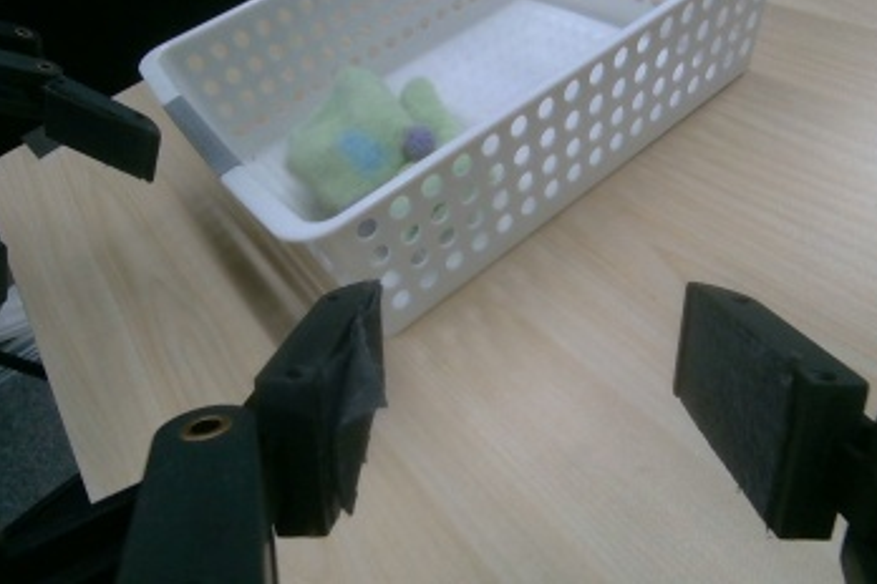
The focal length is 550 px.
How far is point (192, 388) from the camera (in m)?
0.259
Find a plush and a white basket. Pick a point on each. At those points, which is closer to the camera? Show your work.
Plush: at (371, 132), depth: about 26.5 cm
White basket: at (505, 39), depth: about 39.6 cm
Depths: 26.5 < 39.6
Closer to the camera: plush
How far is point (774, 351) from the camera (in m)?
0.073
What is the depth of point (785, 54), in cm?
32.6
